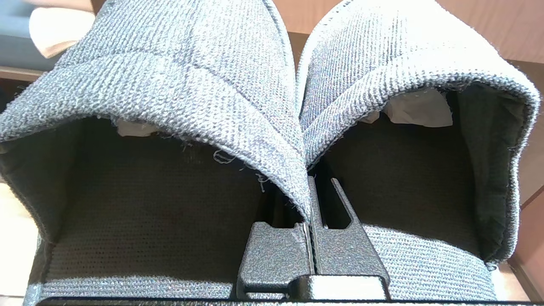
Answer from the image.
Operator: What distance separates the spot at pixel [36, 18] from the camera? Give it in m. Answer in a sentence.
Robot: I'd say 0.640 m.
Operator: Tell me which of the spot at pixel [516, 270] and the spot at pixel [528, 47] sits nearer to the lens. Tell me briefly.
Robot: Looks like the spot at pixel [528, 47].
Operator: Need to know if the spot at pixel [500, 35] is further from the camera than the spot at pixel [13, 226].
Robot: nope
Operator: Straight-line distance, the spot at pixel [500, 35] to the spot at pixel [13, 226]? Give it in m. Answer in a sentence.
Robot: My estimate is 1.327 m.
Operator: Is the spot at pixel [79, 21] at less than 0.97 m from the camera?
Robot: yep
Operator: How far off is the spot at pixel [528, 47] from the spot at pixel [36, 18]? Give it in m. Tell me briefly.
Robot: About 1.076 m.
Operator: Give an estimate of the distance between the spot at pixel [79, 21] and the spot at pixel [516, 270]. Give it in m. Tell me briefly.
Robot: Straight line: 1.407 m.
